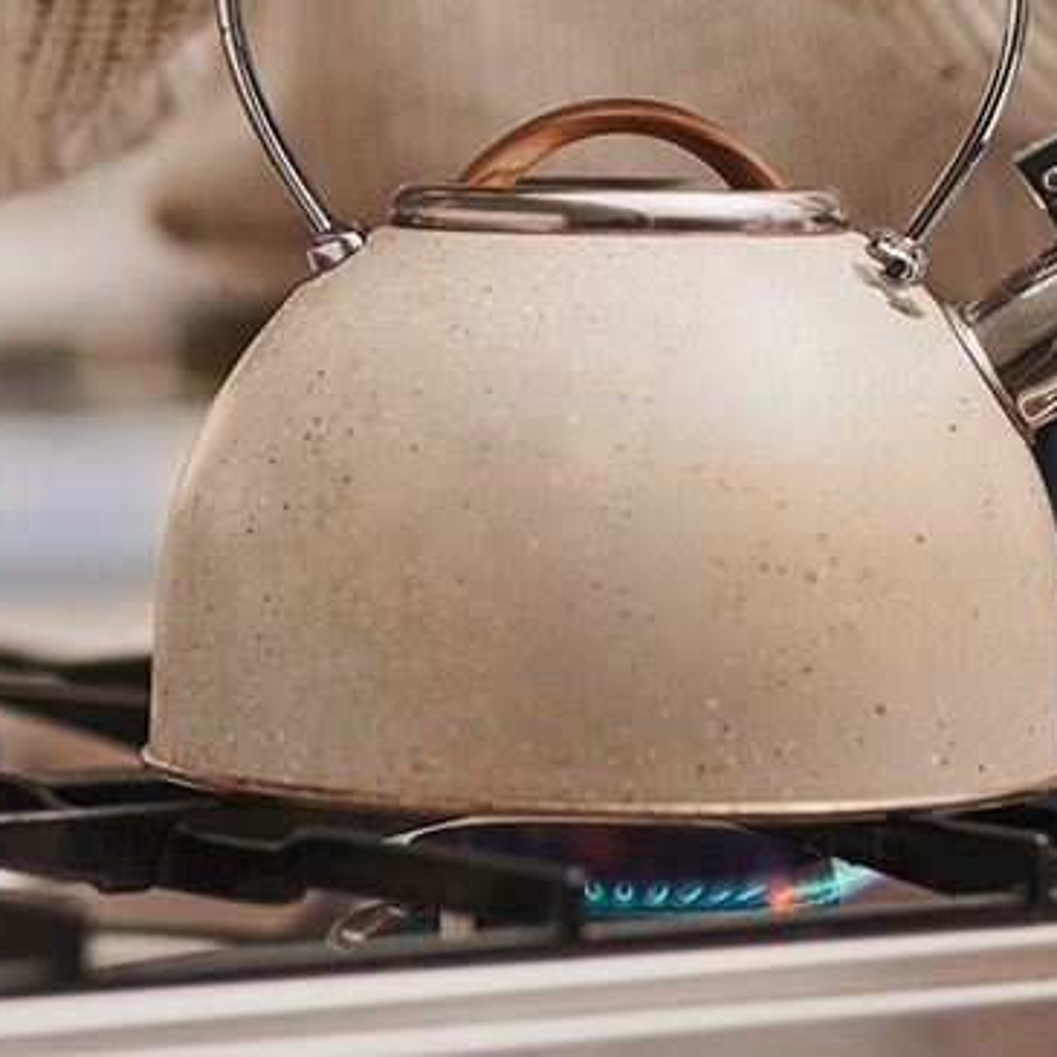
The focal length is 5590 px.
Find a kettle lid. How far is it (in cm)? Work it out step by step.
Location: (615, 209)
Edge pixels: (389, 204), (847, 221)
Span in the image = √((847 − 389)² + (221 − 204)²) = 458 px
Actual span ≈ 9.4 cm
Distance = focal length × actual span ÷ span in the image = 5590 × 9.4 ÷ 458 = 114.7 cm
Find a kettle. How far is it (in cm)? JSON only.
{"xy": [658, 456], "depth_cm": 110.4}
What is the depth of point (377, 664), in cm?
110.6
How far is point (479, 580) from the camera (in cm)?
109.9
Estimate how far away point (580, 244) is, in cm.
113.3
